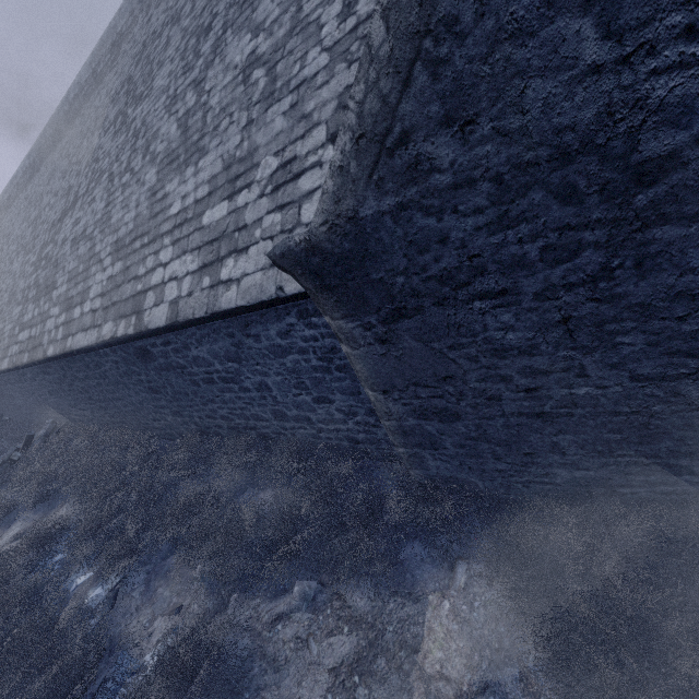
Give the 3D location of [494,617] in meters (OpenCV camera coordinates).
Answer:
(1.20, 2.21, 2.89)

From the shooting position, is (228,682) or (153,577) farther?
(153,577)

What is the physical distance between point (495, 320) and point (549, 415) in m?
0.97

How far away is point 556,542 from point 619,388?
1.48m

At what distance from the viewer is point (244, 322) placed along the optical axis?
427cm

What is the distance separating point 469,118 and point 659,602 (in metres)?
3.40

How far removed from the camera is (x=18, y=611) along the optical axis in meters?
5.05

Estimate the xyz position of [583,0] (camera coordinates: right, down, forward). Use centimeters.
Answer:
(95, -142, 142)

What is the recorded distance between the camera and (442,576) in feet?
11.1

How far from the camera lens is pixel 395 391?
127 inches

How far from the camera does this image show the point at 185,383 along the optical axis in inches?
238

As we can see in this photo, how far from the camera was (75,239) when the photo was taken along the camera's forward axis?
7.90 meters

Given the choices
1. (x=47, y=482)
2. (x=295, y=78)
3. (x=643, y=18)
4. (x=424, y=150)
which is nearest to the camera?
(x=643, y=18)

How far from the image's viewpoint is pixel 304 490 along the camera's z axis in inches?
182

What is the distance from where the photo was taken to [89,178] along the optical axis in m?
8.27

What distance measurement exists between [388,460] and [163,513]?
4.09m

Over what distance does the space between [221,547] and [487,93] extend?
5205 mm

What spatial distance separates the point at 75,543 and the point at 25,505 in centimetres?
425

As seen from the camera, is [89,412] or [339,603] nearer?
[339,603]

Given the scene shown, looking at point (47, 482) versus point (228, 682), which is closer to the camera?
point (228, 682)

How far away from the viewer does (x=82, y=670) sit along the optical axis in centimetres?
404

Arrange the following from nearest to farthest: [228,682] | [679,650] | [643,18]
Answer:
[643,18] → [679,650] → [228,682]

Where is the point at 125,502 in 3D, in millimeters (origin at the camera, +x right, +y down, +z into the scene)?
(-3974, 2717, 6188)
